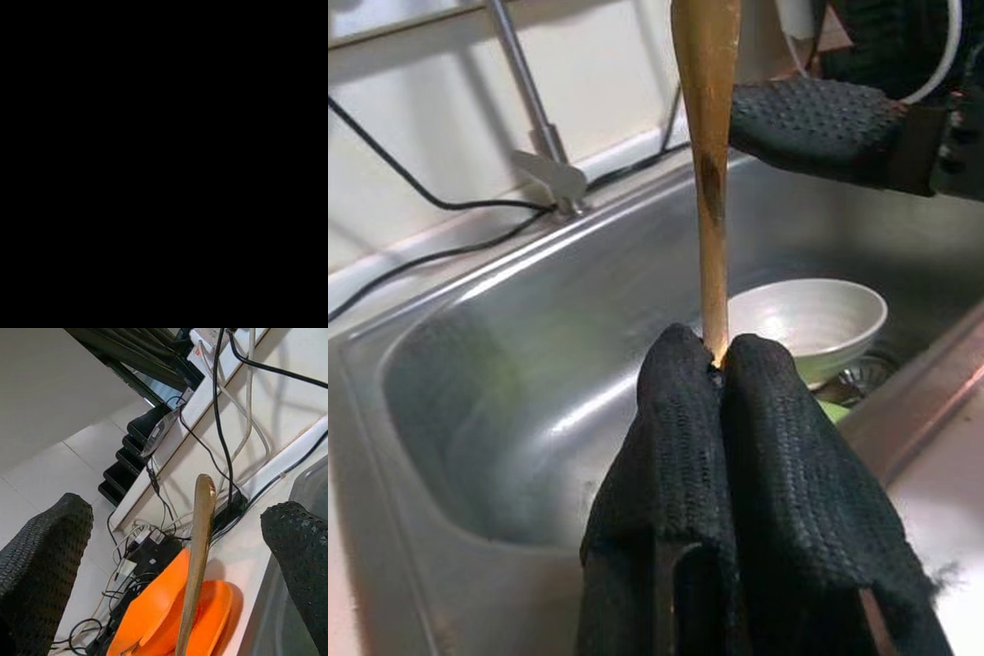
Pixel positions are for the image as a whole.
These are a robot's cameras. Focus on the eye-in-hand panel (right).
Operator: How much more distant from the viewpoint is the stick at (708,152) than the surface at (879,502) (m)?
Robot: 0.047 m
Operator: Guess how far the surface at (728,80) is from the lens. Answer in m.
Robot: 0.106 m
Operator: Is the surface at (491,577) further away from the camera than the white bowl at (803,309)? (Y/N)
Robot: N
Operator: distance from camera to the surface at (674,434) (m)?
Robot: 0.068 m
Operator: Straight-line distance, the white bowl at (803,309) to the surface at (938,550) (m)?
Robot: 0.424 m
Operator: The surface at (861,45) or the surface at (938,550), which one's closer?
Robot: the surface at (938,550)
